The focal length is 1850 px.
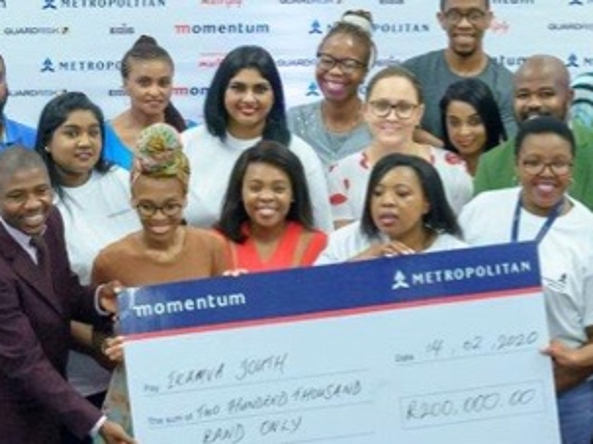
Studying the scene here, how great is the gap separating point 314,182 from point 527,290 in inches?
31.5

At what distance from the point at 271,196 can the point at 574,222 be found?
2.58ft

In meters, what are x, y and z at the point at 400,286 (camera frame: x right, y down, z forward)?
(0.26, 0.16, 4.59)

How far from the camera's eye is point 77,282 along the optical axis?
4.93 meters

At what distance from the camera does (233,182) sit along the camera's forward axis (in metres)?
4.89

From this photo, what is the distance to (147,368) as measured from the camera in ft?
14.9

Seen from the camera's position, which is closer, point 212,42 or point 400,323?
point 400,323

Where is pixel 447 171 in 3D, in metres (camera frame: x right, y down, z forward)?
(0.43, -0.14, 5.29)

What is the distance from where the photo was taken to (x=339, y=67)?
5.60m

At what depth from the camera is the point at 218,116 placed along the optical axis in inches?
214

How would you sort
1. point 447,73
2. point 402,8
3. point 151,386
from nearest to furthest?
1. point 151,386
2. point 447,73
3. point 402,8

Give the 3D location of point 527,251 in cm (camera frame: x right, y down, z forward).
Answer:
(57, 7, 460)

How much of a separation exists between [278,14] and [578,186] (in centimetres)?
238

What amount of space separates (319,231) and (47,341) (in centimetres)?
78

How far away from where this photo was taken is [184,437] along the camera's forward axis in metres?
4.58

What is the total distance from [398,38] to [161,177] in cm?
279

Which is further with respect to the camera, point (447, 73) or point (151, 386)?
point (447, 73)

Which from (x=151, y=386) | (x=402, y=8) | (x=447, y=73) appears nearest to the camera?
(x=151, y=386)

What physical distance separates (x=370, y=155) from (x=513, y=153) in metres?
0.46

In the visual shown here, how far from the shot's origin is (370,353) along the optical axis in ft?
15.1

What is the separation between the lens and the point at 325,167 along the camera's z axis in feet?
18.5

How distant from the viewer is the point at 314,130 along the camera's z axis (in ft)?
19.0

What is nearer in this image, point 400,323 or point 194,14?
point 400,323
